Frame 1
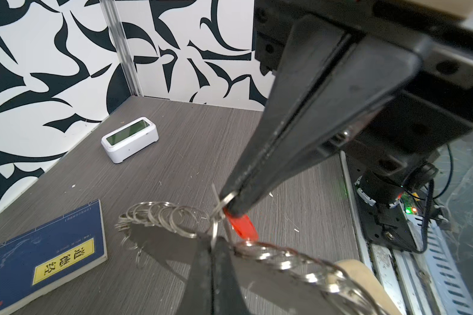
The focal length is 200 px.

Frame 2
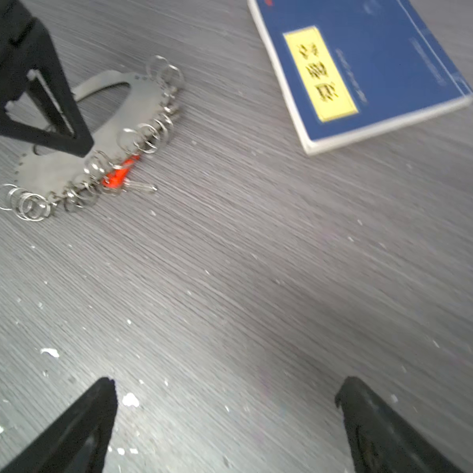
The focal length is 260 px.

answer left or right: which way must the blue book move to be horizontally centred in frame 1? Right.
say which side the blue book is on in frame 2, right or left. Right.
